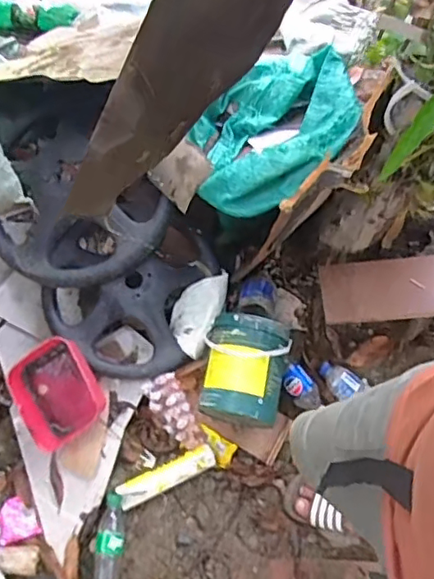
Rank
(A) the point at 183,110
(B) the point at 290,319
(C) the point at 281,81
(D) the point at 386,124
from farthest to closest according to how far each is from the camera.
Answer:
(B) the point at 290,319 → (C) the point at 281,81 → (D) the point at 386,124 → (A) the point at 183,110

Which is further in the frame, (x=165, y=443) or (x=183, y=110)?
(x=165, y=443)

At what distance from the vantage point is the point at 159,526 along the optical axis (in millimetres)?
1287

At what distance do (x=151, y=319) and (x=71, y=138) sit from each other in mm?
478

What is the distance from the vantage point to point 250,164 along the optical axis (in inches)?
44.09

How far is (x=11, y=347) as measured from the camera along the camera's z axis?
131.4cm

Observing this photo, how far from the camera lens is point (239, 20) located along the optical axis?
0.639m

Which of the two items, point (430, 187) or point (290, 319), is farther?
point (290, 319)

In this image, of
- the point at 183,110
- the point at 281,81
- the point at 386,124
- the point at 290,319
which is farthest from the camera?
the point at 290,319

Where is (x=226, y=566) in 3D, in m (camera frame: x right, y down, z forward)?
(0.017, 0.561, 1.274)

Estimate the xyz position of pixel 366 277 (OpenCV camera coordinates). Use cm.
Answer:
(33.8, -3.3, 130.6)

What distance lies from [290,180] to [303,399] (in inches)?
20.17

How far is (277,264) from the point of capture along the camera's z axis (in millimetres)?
1444

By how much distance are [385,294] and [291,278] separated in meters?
0.249

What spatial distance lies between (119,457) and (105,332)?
27.3cm

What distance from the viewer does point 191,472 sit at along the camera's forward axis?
1.297 m

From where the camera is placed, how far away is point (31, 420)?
49.75 inches

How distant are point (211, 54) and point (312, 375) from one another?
2.902 ft

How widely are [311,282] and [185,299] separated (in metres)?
0.324

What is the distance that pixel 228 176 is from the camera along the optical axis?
1.132 m

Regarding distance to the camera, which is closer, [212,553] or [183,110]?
[183,110]

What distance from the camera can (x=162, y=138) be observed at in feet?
2.565

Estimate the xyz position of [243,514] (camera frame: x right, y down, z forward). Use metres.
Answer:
(0.055, 0.472, 1.305)
